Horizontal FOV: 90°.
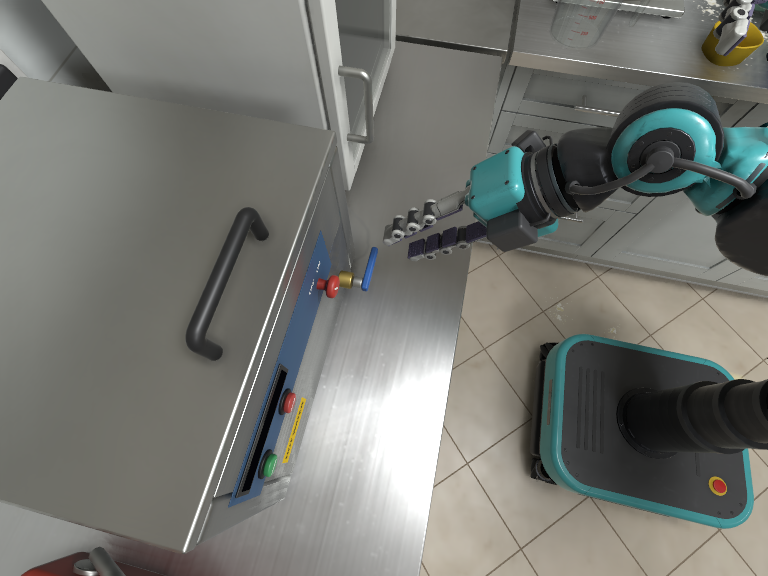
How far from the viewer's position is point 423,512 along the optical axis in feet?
1.51

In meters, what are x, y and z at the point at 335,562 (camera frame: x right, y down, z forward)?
(-0.056, 0.317, 0.442)

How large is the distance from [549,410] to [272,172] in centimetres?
114.0

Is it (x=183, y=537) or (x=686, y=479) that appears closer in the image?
(x=183, y=537)

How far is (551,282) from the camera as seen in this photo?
155.8 centimetres

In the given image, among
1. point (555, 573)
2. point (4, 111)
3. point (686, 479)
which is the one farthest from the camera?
point (555, 573)

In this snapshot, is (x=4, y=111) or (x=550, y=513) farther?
(x=550, y=513)

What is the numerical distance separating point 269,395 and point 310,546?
0.824 feet

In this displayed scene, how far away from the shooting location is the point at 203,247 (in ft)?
1.01

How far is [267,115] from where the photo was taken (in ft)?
1.59

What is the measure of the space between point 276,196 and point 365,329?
267 millimetres

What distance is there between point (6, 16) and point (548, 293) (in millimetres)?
1590

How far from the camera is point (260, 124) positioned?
1.172ft

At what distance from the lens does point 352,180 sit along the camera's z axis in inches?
23.64

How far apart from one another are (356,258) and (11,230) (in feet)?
1.25

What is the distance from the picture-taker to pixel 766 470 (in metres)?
1.29

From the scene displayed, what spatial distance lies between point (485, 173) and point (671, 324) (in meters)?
1.55

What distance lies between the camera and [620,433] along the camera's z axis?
111.8 cm

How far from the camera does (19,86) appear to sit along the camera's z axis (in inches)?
14.87

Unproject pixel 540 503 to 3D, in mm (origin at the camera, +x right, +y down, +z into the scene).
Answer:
(515, 708, 1261)

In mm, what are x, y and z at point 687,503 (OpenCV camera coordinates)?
(830, 589, 1049)

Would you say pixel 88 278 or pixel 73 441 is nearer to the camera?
pixel 73 441

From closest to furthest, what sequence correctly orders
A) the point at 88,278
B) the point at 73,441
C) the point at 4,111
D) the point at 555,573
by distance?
1. the point at 73,441
2. the point at 88,278
3. the point at 4,111
4. the point at 555,573
